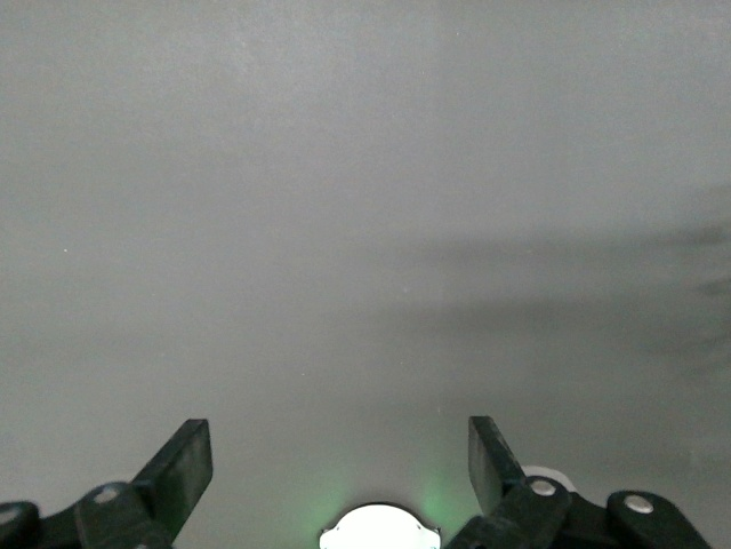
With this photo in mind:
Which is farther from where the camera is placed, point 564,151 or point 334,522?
point 334,522

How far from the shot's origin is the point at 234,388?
62.0cm

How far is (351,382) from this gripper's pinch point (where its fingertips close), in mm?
453

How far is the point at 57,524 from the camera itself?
0.103 meters

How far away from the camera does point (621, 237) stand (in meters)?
0.531

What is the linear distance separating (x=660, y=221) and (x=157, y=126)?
60.4 centimetres

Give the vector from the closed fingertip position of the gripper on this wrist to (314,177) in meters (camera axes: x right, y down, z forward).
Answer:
(-0.054, -0.182, 0.359)

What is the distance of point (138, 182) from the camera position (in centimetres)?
53.3

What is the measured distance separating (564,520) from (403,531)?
643mm

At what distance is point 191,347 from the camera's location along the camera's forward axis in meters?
0.602

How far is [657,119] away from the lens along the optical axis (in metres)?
0.487

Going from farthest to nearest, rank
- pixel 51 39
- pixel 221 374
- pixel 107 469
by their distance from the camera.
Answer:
1. pixel 107 469
2. pixel 221 374
3. pixel 51 39

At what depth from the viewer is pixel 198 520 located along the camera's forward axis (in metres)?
0.702

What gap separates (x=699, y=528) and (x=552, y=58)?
0.710m

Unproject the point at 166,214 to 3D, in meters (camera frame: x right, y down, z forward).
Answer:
(-0.251, -0.080, 0.544)

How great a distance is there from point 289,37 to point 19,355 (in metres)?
0.565

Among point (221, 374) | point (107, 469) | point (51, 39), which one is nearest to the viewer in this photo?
point (51, 39)

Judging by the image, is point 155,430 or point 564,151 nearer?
point 564,151

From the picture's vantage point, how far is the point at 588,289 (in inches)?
21.78

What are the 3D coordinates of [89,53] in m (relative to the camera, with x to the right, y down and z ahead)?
(-0.312, -0.252, 0.489)

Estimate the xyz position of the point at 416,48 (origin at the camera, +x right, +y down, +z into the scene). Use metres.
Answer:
(0.051, -0.249, 0.475)

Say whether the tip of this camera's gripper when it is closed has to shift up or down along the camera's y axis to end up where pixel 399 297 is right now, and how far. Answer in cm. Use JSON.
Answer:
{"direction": "up", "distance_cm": 3.9}

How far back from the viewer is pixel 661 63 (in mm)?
470

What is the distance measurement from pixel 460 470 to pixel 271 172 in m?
0.496

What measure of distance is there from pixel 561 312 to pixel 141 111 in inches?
22.22

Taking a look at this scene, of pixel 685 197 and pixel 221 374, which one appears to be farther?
pixel 221 374

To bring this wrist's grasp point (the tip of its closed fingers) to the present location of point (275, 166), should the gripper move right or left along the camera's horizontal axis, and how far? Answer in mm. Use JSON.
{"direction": "left", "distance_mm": 99}
